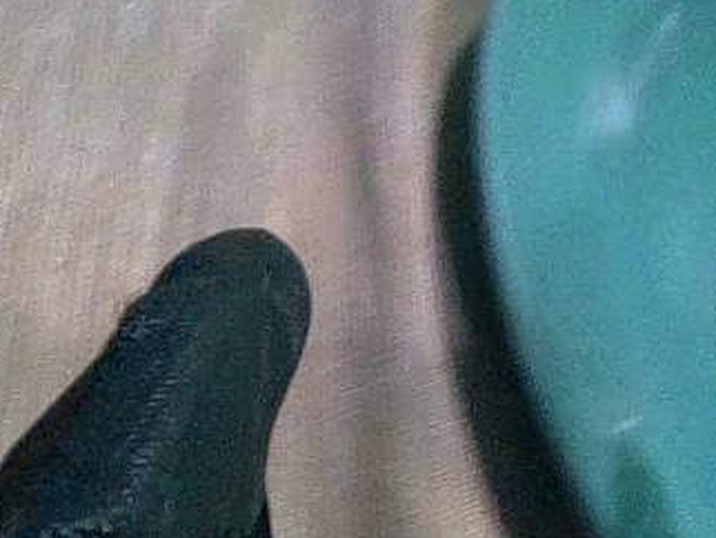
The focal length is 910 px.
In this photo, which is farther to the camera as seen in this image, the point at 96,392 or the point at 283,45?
the point at 283,45

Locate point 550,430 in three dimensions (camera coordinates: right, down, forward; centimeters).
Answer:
(2.5, 2.1, 11.7)

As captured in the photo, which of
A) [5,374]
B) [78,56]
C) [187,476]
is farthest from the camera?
[78,56]

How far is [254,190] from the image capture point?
5.42 inches

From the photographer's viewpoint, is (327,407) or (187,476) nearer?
(187,476)

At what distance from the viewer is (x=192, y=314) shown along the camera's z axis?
0.08m

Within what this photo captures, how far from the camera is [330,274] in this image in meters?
0.13

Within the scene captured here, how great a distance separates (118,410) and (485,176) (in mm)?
71

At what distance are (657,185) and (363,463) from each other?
0.08 m

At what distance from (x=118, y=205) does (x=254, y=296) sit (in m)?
0.05

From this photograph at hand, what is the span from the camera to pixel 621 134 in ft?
0.53

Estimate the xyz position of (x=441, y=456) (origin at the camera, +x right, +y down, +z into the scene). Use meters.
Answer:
(0.011, 0.025, 0.121)

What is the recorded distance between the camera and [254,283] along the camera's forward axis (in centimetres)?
9.1

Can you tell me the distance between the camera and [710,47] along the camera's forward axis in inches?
7.08

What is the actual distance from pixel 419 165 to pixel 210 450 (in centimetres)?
8.2

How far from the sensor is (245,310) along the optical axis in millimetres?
86

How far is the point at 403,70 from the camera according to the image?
0.511 feet

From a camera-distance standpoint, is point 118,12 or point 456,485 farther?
point 118,12

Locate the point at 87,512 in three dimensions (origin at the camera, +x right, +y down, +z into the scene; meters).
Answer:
(-0.018, 0.016, 0.063)

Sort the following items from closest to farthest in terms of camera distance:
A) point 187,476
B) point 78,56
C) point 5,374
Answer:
point 187,476, point 5,374, point 78,56

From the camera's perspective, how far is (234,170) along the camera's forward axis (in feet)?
0.45

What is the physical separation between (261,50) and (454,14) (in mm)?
41
